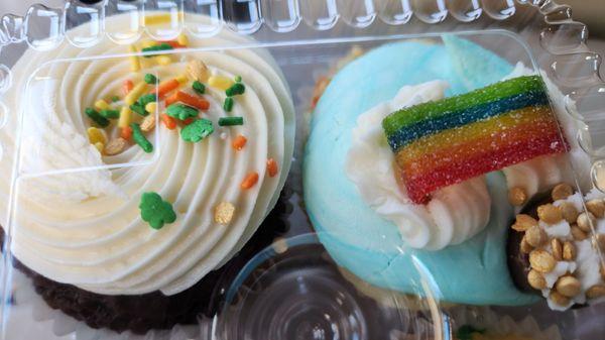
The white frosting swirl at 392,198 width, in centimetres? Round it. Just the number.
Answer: 4
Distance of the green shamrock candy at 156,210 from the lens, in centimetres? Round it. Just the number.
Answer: 22
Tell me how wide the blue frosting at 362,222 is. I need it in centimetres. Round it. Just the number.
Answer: 6
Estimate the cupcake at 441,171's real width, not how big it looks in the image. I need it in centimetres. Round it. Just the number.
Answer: 8
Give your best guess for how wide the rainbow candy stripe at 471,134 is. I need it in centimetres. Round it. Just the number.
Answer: 2
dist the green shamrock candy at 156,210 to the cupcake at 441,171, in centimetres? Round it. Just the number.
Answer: 7
